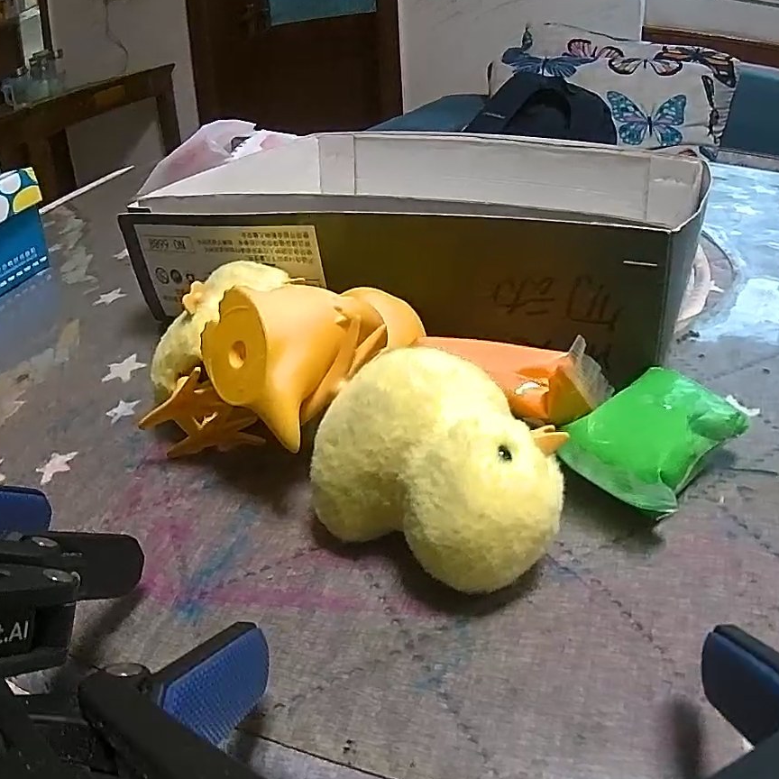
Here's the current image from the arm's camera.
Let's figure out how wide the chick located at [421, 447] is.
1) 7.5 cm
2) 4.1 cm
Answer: 1
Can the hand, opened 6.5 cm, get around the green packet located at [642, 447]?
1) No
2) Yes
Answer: 2
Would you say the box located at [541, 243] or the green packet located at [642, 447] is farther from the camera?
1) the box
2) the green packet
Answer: 1
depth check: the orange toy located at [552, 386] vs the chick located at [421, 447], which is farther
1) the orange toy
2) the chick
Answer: 1
